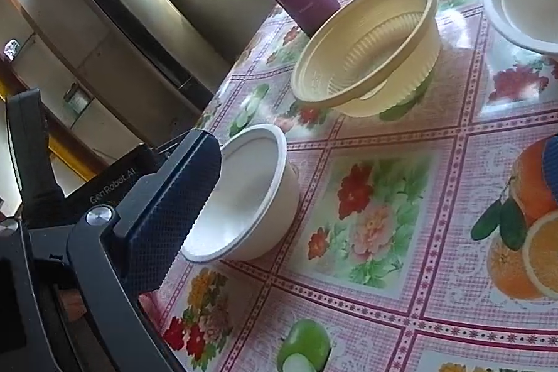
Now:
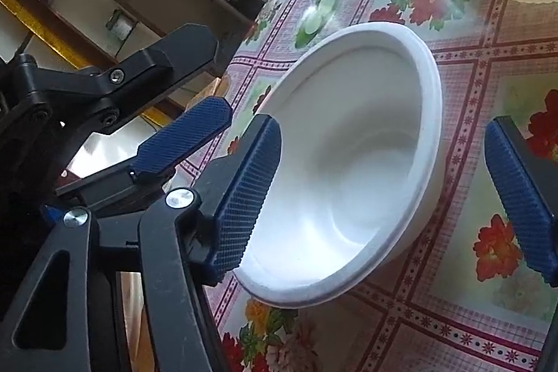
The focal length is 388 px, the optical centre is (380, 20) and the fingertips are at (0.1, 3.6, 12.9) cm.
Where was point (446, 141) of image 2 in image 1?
[302, 191]
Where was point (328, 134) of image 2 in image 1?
[242, 190]
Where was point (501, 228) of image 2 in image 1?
[321, 233]
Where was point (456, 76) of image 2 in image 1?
[313, 156]
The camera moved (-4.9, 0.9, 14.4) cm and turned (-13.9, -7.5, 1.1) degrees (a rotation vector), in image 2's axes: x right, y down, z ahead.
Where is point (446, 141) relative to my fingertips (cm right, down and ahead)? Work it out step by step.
Match in image 1: (302, 191)
Lens distortion: too large to triangulate
Depth ≈ 16.4 cm
Right of the camera ≈ 2.9 cm
Down from the camera ≈ 5.3 cm
Offset = (right, down, depth) - fingertips = (2.9, 5.3, 16.4) - (0.1, 3.6, 12.9) = (2.8, 1.7, 3.5) cm
Between the fingers? no
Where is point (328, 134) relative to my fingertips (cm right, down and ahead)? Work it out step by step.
Match in image 1: (242, 190)
Lens distortion: too large to triangulate
Depth ≈ 20.2 cm
Right of the camera ≈ -2.8 cm
Down from the camera ≈ 6.2 cm
Offset = (right, down, depth) - fingertips = (-2.8, 6.2, 20.2) - (0.1, 3.6, 12.9) = (-2.9, 2.6, 7.3) cm
Between the fingers? no
